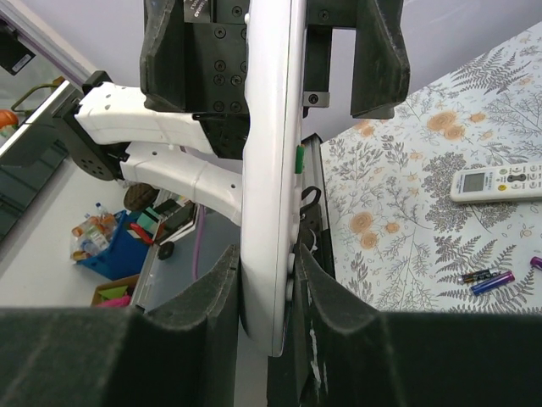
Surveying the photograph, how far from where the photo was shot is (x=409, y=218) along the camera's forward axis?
1.568 feet

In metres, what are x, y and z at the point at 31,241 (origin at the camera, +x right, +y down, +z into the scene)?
(-1.534, 0.218, 2.107)

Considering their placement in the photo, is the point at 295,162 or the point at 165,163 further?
the point at 165,163

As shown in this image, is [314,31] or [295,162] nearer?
[295,162]

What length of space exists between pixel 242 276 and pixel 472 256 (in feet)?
1.23

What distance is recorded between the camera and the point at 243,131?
314mm

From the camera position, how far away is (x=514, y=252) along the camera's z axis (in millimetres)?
366

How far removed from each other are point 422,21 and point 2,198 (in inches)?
97.07

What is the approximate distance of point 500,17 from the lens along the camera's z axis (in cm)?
57.6

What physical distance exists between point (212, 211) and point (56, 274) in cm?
183.9

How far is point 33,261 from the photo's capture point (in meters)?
2.08

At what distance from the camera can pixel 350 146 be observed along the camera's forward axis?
66.7 cm

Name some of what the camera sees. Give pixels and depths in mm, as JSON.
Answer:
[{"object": "remote", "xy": [271, 170], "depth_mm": 104}]

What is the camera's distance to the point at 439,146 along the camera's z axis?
0.52 m

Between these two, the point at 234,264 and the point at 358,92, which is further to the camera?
the point at 358,92

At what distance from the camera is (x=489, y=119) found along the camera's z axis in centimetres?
49.4

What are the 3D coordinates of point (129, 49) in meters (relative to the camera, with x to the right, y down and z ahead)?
(-0.272, -0.302, 0.633)

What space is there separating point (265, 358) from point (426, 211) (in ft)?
1.03
